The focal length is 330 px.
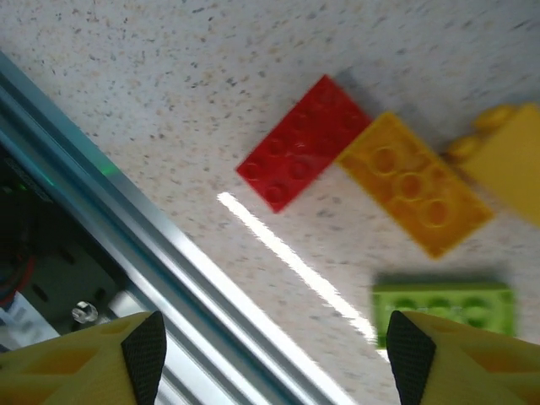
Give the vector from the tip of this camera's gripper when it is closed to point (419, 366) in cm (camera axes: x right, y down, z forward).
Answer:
(3.3, 0.2, -1.8)

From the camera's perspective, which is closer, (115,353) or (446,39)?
(115,353)

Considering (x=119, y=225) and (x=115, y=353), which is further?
(x=119, y=225)

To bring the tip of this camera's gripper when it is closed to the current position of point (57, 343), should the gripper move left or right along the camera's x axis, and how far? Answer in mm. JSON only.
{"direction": "left", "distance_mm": 48}

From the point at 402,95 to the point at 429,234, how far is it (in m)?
0.07

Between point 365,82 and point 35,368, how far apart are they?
0.537 feet

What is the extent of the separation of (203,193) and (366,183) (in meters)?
0.09

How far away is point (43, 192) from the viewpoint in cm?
22.3

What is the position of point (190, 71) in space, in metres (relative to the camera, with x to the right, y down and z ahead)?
(-0.046, -0.076, 0.185)

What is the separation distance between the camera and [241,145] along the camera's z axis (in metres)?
0.18

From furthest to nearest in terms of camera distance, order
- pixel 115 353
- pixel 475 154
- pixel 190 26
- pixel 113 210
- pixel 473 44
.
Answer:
pixel 113 210
pixel 190 26
pixel 473 44
pixel 475 154
pixel 115 353

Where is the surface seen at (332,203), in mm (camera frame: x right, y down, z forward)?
(32, -1, 176)

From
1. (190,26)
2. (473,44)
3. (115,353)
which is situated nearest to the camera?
(115,353)

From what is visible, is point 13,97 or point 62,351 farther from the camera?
point 13,97

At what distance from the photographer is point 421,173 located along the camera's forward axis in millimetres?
143

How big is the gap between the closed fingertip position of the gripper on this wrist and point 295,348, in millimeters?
118

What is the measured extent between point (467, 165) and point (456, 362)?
3.57 inches

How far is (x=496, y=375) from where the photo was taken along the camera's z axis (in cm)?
5.8

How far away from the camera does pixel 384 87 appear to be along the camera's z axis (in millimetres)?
160

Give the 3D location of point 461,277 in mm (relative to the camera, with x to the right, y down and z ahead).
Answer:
(95, 36, 165)

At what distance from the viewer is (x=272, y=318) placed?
19.7cm

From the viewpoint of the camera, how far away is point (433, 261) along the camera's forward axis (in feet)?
0.55

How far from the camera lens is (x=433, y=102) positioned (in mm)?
156

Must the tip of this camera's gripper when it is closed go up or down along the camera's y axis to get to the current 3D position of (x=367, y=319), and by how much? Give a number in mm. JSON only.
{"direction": "down", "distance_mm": 28}

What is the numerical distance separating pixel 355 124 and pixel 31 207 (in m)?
0.21

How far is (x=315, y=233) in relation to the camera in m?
0.18
